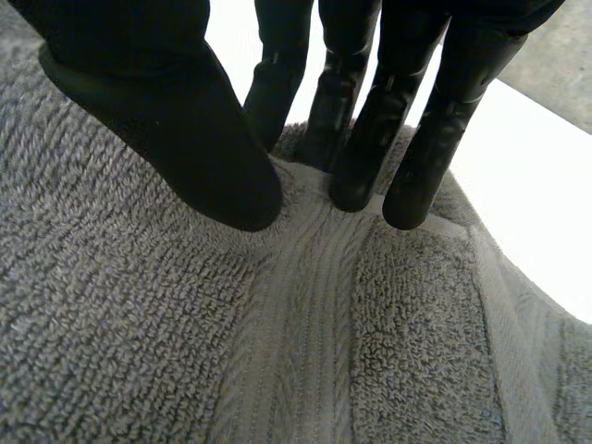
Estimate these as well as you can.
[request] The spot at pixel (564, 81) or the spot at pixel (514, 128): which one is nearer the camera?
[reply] the spot at pixel (514, 128)
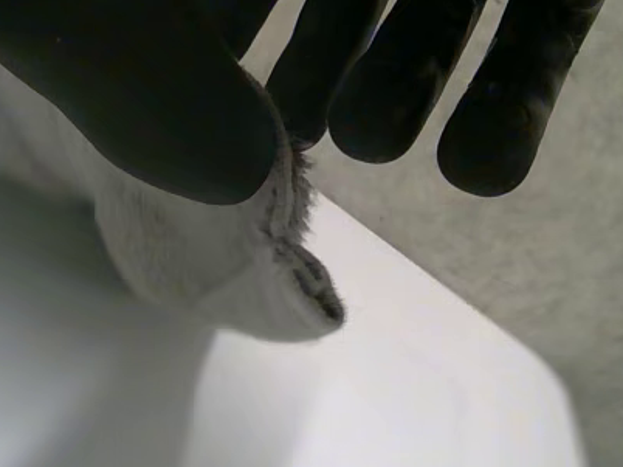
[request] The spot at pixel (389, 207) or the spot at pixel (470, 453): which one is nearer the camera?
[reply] the spot at pixel (470, 453)
